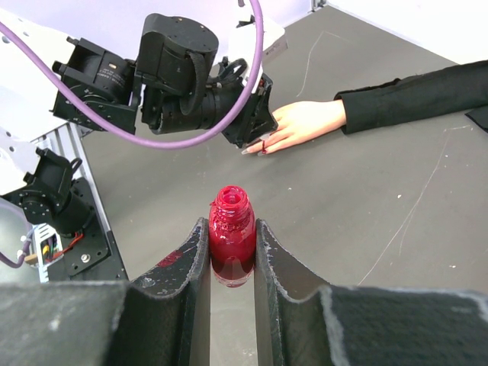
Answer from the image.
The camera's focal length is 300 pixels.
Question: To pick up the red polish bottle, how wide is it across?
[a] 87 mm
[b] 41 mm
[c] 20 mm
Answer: c

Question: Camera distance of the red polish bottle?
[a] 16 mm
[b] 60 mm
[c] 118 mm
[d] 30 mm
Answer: c

